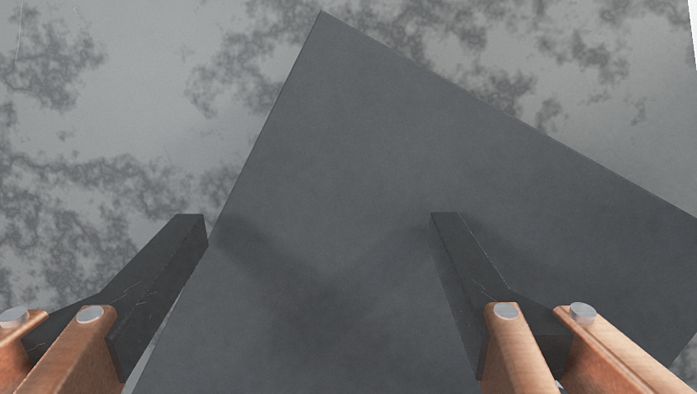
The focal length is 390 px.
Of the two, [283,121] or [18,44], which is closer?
[283,121]

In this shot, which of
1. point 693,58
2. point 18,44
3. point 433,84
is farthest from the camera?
point 18,44

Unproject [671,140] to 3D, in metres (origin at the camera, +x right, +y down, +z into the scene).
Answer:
(0.139, -0.024, 0.170)

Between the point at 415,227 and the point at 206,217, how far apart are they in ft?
0.364

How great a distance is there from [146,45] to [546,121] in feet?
0.605

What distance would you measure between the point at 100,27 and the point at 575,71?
21.5 centimetres

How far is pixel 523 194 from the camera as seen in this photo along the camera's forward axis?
12.7cm

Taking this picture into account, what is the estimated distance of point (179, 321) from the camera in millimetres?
144

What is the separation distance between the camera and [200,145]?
0.188 m

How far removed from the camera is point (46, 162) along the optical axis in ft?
0.643

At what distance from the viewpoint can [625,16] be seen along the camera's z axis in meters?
0.164

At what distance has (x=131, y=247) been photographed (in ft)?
0.654

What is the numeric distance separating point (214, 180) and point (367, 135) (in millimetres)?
95

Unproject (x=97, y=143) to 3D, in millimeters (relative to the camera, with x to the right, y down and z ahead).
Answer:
(-123, -26, 192)

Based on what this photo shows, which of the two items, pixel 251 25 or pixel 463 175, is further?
pixel 251 25

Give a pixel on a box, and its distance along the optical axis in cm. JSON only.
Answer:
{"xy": [356, 237], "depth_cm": 13.4}

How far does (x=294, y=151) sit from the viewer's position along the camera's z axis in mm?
131

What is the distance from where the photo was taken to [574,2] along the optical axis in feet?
0.540
